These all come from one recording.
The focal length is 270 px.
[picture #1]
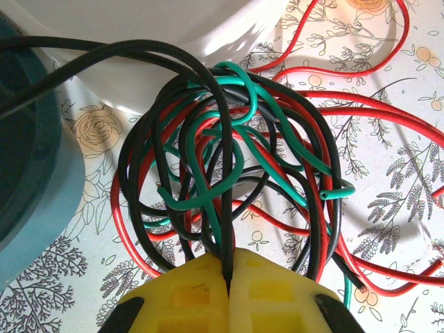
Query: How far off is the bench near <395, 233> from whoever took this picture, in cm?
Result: Approx. 15.6 cm
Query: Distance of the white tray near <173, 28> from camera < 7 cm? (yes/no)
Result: No
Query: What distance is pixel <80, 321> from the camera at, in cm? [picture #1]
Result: Approx. 12.3 cm
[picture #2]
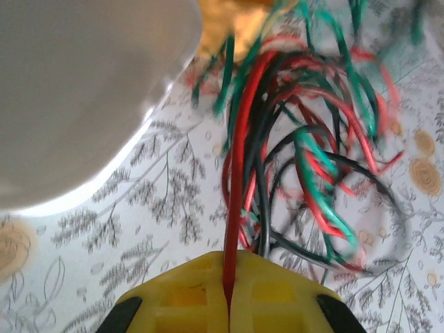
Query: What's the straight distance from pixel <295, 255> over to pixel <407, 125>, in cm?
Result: Approx. 19.8 cm
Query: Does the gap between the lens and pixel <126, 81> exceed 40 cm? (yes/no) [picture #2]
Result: No
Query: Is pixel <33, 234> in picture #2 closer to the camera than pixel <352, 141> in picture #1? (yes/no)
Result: Yes
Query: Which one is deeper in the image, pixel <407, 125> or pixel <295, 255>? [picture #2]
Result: Pixel <407, 125>
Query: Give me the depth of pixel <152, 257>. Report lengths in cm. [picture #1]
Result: Approx. 9.7 cm
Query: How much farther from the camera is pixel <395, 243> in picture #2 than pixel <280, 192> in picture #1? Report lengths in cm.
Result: 6.8 cm
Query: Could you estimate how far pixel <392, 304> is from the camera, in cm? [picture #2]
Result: Approx. 19.8 cm
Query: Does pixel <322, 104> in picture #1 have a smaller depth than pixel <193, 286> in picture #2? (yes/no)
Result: No
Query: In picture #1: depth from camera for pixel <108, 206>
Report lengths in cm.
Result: Approx. 13.8 cm
